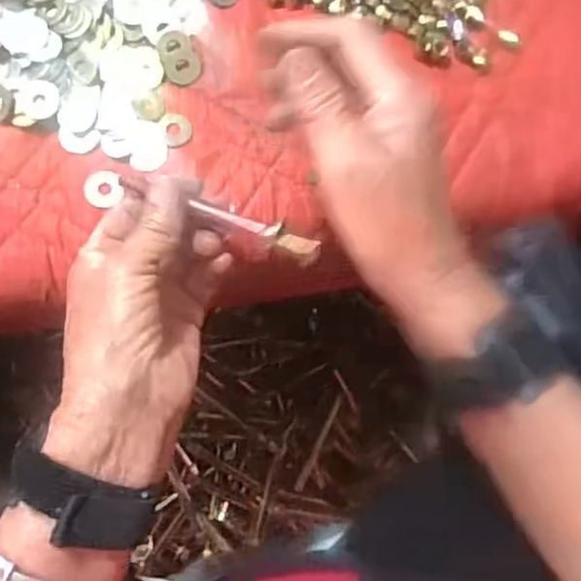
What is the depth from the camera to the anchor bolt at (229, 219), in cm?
34.9
